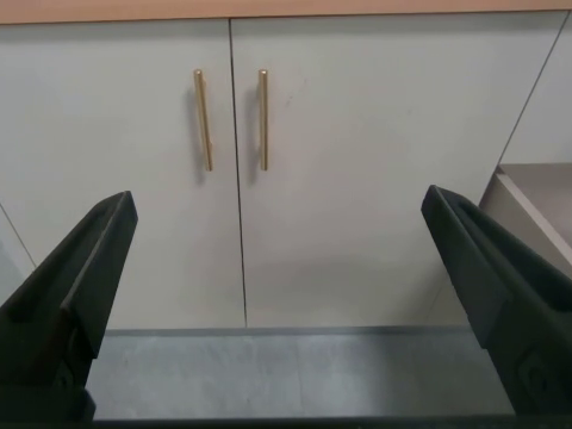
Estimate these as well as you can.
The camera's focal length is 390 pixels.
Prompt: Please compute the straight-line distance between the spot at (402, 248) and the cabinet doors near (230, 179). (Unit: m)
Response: Approx. 0.350 meters

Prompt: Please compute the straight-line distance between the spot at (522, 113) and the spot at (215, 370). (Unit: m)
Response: Approx. 0.775 meters

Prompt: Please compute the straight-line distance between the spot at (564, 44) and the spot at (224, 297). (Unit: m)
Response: Approx. 0.662 meters

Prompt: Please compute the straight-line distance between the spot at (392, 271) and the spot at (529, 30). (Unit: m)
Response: Approx. 0.444 meters

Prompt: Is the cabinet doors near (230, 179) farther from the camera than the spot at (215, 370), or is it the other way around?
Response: The spot at (215, 370)

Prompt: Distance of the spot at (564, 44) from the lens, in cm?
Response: Approx. 50.4 centimeters

